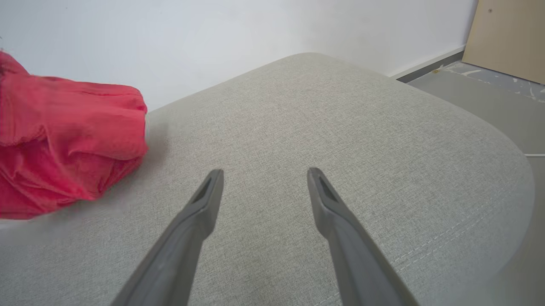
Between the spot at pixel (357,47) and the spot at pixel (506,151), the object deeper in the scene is the spot at pixel (357,47).
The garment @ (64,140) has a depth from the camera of 20 centimetres.
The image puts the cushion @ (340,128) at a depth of 26 centimetres.
